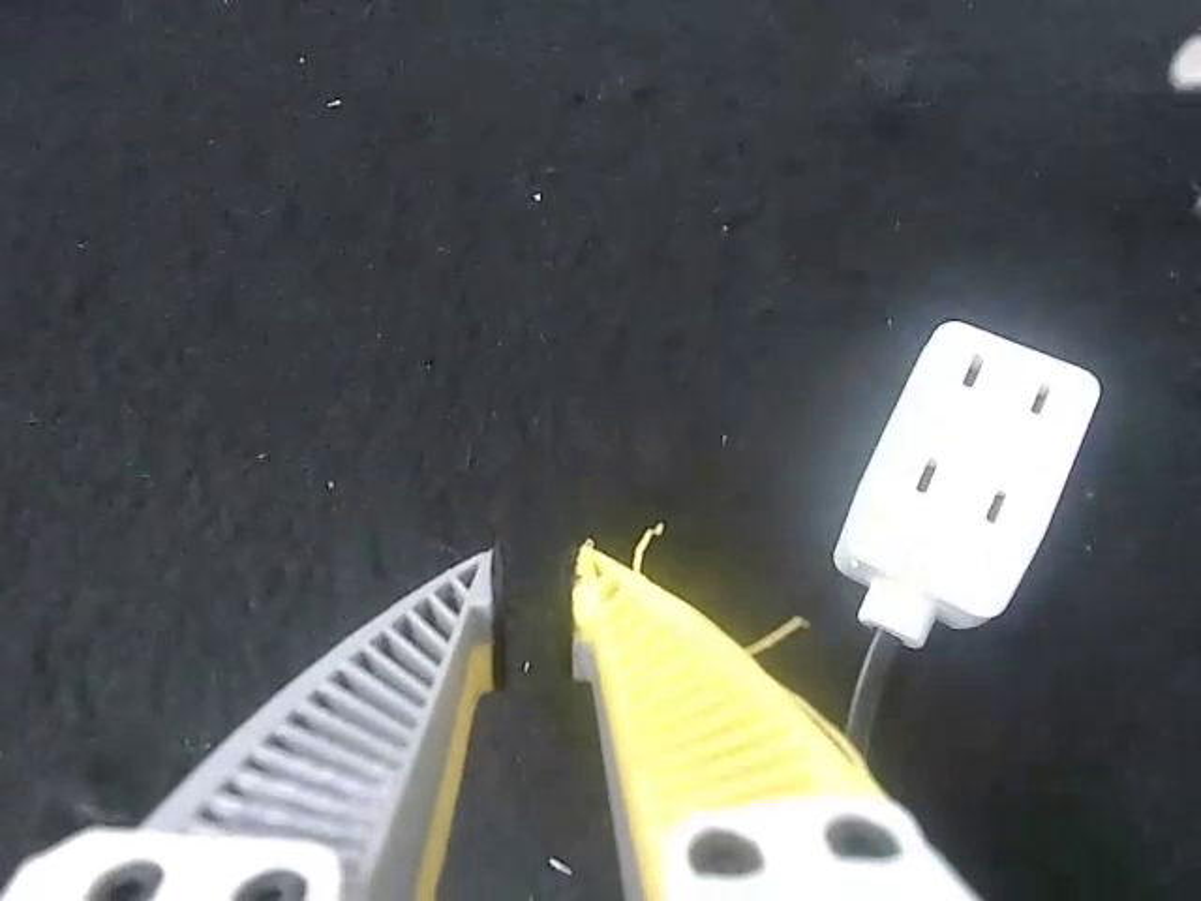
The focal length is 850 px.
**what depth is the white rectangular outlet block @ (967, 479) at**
149 mm.

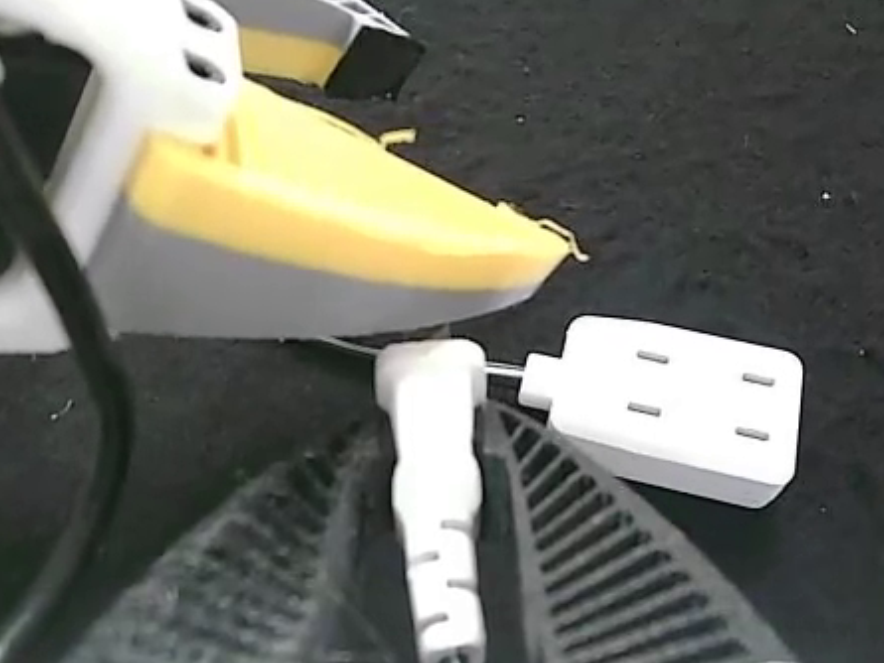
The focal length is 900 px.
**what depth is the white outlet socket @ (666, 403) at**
180 mm.

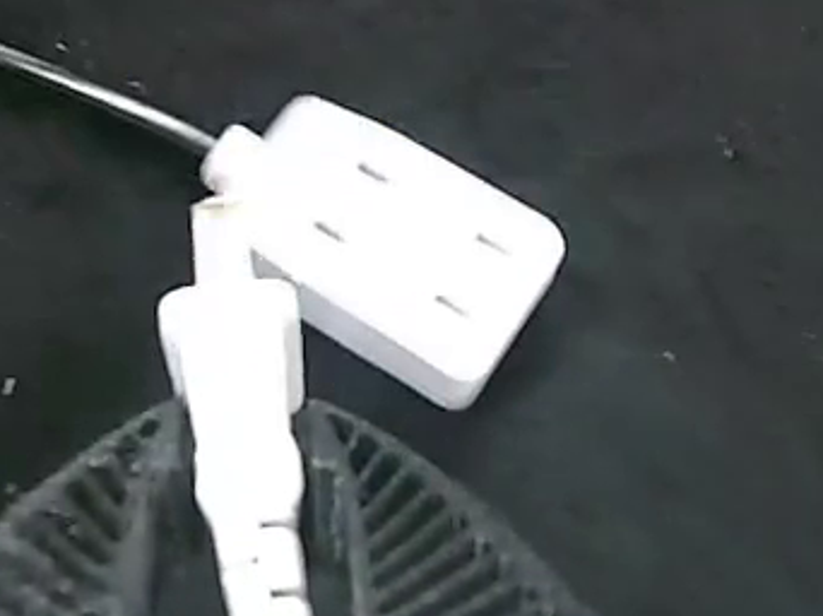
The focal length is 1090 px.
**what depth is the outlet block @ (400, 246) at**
161 mm.

